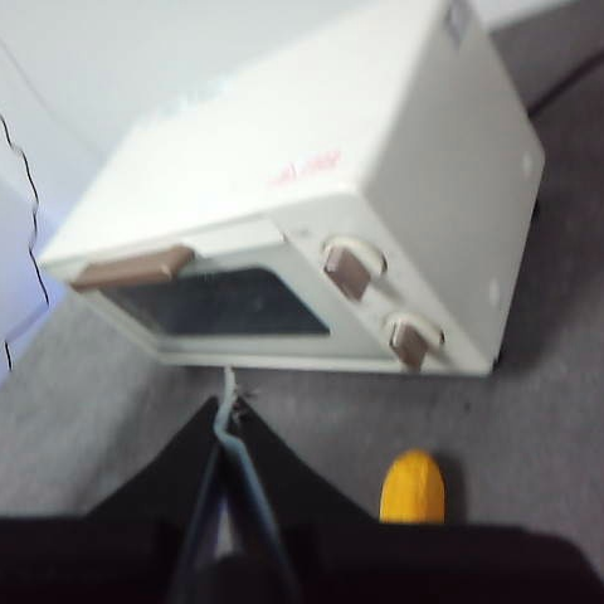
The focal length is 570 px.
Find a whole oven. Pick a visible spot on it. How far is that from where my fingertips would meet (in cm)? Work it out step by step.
Where the fingertips would meet: at (227, 409), depth ≈ 13.4 cm
Whole oven: at (318, 240), depth ≈ 31.8 cm
Forward = object depth - fingertip depth = 31.8 - 13.4 = 18.4 cm
Right of the fingertips ≈ 5.1 cm
Down from the fingertips ≈ -5.9 cm
Total distance = sqrt(forward^2 + right^2 + down^2) = sqrt(18.4^2 + 5.1^2 + (-5.9)^2) = 20.0 cm
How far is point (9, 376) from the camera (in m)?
0.944
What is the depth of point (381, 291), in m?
0.332
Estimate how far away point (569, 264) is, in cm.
41.0
